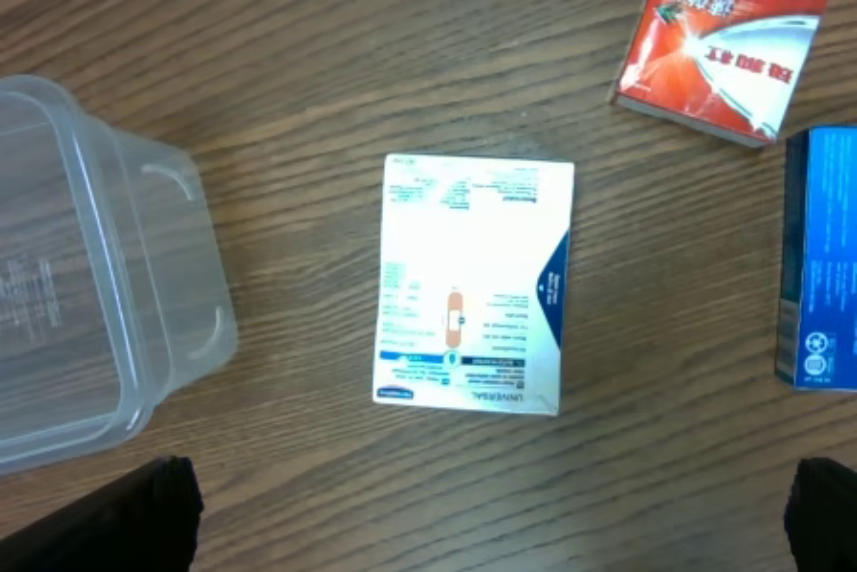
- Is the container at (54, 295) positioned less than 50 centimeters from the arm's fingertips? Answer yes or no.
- yes
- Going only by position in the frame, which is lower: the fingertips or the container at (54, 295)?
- the fingertips
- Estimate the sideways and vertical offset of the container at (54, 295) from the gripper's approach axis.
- left 22.4 centimeters, down 7.6 centimeters
